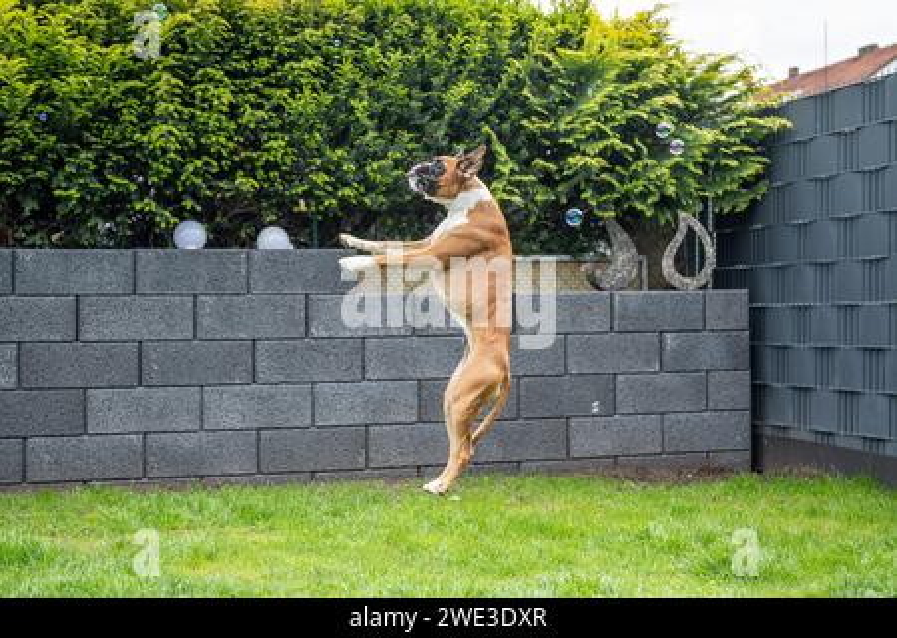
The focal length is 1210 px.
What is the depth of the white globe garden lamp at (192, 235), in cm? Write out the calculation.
Endpoints: (173, 235), (207, 235)
Actual span ≈ 22.3 cm
Apparent span = 207 - 173 = 34 px
Distance = focal length × actual span / apparent span = 1210 × 22.3 / 34 = 793.6 cm
